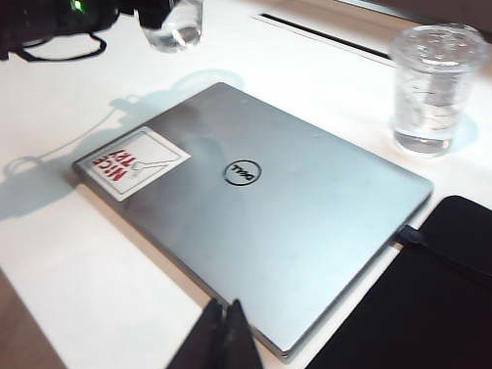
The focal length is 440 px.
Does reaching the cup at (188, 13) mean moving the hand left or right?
left
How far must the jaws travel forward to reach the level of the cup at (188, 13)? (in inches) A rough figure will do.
~17 inches
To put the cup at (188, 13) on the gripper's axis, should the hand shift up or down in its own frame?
down
